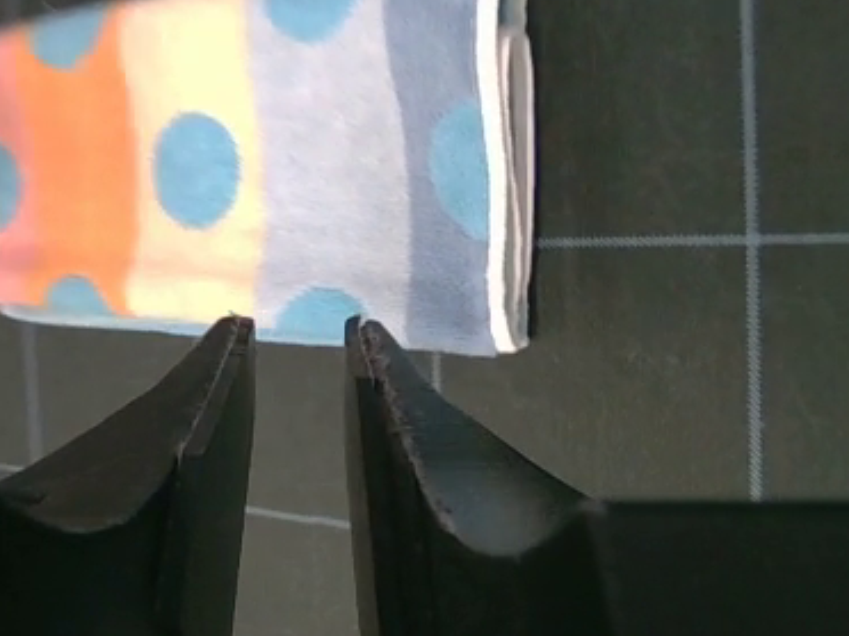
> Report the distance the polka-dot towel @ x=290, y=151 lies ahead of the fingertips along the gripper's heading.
5.9 in.
